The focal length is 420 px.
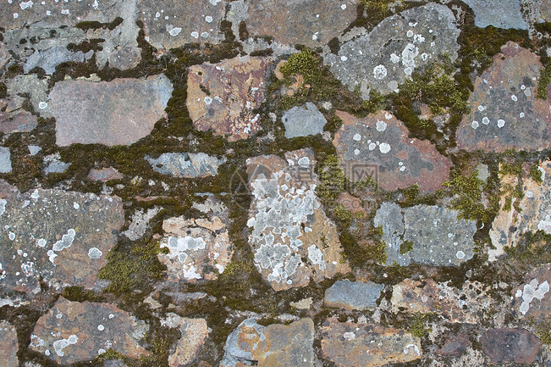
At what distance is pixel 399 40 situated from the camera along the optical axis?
264 centimetres

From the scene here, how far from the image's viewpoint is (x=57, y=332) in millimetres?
2746

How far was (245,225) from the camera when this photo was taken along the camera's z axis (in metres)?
2.69

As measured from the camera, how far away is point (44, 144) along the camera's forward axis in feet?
8.89

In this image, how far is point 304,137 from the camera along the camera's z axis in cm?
265

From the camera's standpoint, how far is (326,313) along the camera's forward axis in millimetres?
2702

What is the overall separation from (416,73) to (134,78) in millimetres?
1800

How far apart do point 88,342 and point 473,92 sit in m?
2.96

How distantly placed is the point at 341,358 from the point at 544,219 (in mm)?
1618

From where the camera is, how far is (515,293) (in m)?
2.62

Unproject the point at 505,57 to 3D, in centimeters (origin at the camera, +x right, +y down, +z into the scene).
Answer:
(149, -82, 260)

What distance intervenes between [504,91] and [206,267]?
2.24 m

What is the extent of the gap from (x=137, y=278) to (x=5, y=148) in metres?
1.15

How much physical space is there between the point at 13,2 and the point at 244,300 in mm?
2401

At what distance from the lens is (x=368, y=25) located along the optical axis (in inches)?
105

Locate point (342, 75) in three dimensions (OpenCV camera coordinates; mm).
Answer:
(430, -687, 2637)

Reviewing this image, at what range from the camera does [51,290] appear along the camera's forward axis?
2744 millimetres

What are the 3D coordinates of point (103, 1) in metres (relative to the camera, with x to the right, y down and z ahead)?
(-1.09, -1.16, 2.74)
